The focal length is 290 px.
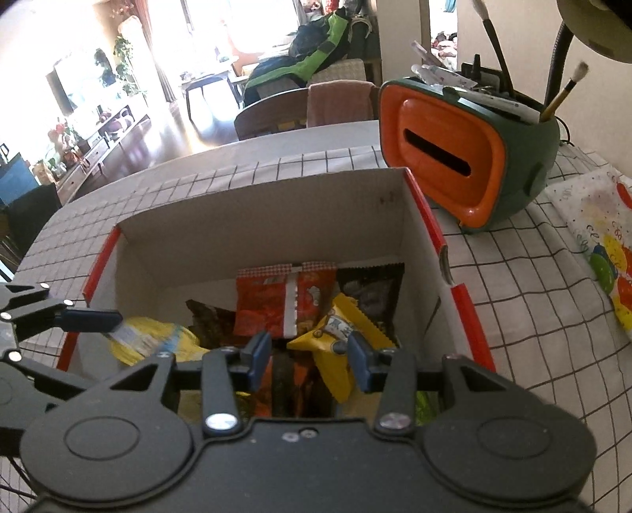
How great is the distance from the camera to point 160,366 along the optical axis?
0.249ft

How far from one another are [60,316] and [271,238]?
196 millimetres

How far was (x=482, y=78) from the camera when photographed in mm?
249

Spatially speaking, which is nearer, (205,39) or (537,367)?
(537,367)

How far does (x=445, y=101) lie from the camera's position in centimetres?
22.1

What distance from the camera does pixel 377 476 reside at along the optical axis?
0.041 meters

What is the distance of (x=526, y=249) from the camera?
0.912ft

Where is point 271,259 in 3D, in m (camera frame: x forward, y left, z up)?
(0.294, 0.039, 0.010)

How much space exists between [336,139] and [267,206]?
30.4 cm

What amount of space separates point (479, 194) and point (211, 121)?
3.273 meters

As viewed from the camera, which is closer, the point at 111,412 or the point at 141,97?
the point at 111,412

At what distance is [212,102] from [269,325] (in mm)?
3925

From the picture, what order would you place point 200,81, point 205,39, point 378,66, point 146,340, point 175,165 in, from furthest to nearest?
point 205,39
point 200,81
point 378,66
point 175,165
point 146,340

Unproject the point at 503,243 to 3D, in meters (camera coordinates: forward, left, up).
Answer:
(0.290, -0.225, 0.030)

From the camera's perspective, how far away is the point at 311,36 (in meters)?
1.479

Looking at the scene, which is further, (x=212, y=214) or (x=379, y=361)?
(x=212, y=214)

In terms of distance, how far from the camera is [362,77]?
1.552 meters

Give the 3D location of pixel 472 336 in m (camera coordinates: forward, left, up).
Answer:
(0.131, -0.082, -0.035)

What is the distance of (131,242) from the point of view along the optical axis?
0.871 feet

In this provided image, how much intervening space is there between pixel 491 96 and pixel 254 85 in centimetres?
170.3

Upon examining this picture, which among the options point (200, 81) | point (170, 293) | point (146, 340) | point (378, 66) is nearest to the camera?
point (146, 340)

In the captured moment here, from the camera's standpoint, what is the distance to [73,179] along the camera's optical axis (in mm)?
2071

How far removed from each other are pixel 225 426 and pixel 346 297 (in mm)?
162
